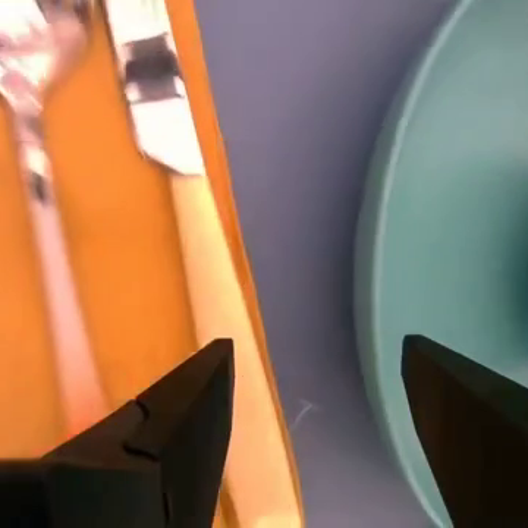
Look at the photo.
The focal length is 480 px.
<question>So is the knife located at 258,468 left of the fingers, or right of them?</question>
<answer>Looks like left.</answer>
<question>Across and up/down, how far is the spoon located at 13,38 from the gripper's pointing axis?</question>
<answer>You'd move 3.0 in left and 2.7 in up.</answer>
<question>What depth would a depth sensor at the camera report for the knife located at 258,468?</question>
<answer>Around 5.8 in.</answer>
